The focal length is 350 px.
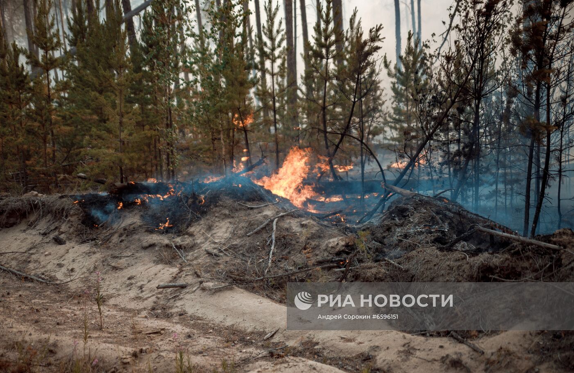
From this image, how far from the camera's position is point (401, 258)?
17.5 feet

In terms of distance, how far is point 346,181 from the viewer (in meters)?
13.3

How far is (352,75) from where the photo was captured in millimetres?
10751

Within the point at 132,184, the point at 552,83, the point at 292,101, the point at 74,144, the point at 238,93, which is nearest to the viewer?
the point at 552,83

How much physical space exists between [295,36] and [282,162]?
43.3ft

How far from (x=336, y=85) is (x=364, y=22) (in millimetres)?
54268

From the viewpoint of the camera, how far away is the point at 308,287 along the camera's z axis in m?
5.63

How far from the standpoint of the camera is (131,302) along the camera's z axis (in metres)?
5.90

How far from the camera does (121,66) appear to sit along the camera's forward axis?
10.3 meters

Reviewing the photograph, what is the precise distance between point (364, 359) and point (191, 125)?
36.2 feet

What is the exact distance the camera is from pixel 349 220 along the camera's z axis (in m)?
8.79

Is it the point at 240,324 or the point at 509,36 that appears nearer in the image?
the point at 240,324

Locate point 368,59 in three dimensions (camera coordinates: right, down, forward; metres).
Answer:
(2.44, -3.80, 10.37)

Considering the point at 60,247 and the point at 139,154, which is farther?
the point at 139,154

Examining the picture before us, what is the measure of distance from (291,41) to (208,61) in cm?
864

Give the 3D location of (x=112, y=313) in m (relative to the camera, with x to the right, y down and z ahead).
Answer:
(-2.69, 1.95, 5.33)

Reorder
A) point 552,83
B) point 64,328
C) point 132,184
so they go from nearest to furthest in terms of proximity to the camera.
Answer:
point 64,328 → point 552,83 → point 132,184

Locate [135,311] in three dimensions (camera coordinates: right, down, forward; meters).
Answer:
(-2.40, 1.98, 5.48)

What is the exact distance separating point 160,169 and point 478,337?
583 inches

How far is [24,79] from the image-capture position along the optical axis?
12.8m

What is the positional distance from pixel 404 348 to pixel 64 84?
1370cm

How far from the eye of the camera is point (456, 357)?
321 centimetres

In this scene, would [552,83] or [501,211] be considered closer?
[552,83]
